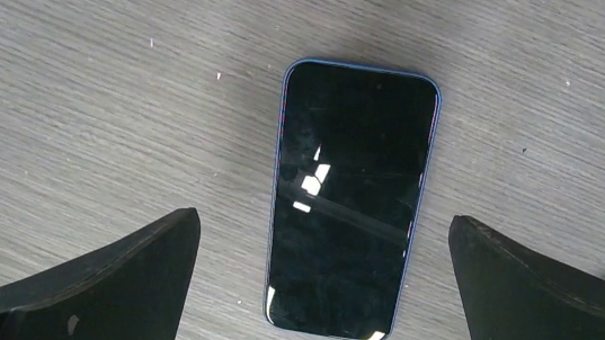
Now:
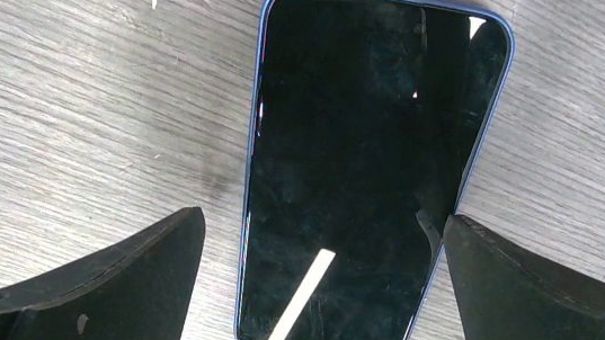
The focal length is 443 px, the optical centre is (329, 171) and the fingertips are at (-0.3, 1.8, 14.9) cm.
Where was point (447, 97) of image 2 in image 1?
[403, 131]
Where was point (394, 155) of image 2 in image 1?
[372, 170]
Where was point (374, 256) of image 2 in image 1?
[363, 246]
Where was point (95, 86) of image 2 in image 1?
[179, 128]
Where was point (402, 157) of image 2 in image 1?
[377, 170]
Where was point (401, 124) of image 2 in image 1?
[375, 150]
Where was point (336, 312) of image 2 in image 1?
[338, 293]
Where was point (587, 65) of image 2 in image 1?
[499, 106]
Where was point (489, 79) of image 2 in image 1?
[430, 116]
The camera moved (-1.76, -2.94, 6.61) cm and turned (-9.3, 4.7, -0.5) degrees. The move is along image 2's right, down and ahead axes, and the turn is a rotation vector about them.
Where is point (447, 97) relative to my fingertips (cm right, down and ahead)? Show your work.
Same point in image 1: (403, 131)
Lens distortion: small
Corrected for the turn = (403, 131) rotated by (9.3, -4.7, 0.5) degrees = (368, 58)
Disparity in x = 368 - 447 = -79 px
Pixels from centre = 368 - 329 = 39 px
Depth = (focal length * move right - pixels from centre * move ahead) / disparity = (443 * (-1.76) - 39 * 6.61) / (-79) = (-779.68 - 257.79) / (-79) = -1037.47 / (-79) = 13.1 cm
Right of the camera = (x - centre x) * depth / focal length = (447 - 329) * 13.1 / 443 = 3.5 cm
Down from the camera = (y - centre y) * depth / focal length = (97 - 171) * 13.1 / 443 = -2.2 cm
Offset = (right, down, depth) - fingertips = (3.5, -2.2, 13.1) - (-0.3, 1.8, 14.9) = (3.8, -4.0, -1.8) cm
Between the fingers? no
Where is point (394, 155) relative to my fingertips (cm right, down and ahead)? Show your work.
Same point in image 1: (372, 170)
Lens distortion: small
Corrected for the turn = (372, 170) rotated by (9.3, -4.7, 0.5) degrees = (336, 98)
Disparity in x = 336 - 394 = -58 px
Pixels from centre = 336 - 329 = 7 px
Depth = (focal length * move right - pixels from centre * move ahead) / disparity = (443 * (-1.76) - 7 * 6.61) / (-58) = (-779.68 - 46.27) / (-58) = -825.95 / (-58) = 14.2 cm
Right of the camera = (x - centre x) * depth / focal length = (394 - 329) * 14.2 / 443 = 2.1 cm
Down from the camera = (y - centre y) * depth / focal length = (155 - 171) * 14.2 / 443 = -0.5 cm
Offset = (right, down, depth) - fingertips = (2.1, -0.5, 14.2) - (-0.3, 1.8, 14.9) = (2.4, -2.3, -0.7) cm
Between the fingers? no
